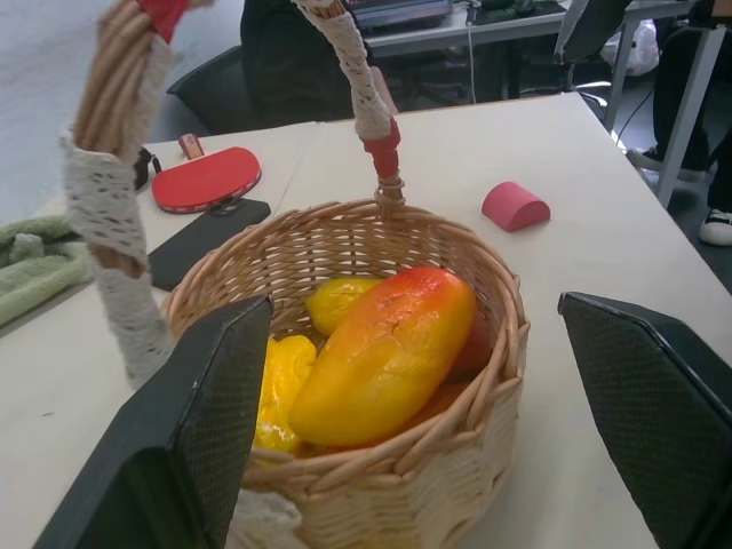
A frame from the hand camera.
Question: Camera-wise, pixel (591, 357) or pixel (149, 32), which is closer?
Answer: Pixel (591, 357)

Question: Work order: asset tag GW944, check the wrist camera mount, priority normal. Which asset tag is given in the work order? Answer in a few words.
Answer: GW944

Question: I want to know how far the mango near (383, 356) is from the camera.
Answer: 21.9 centimeters

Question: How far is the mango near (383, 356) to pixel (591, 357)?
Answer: 13.6 centimeters

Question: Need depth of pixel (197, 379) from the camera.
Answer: 6.4 centimeters

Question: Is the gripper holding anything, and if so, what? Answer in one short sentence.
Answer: The gripper's jaws are open and it isn't holding anything.

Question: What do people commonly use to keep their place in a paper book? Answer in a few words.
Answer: A bookmark

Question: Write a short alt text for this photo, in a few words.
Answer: Wicker basket of fruit on a white table

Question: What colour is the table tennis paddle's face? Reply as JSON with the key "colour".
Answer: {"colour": "red"}

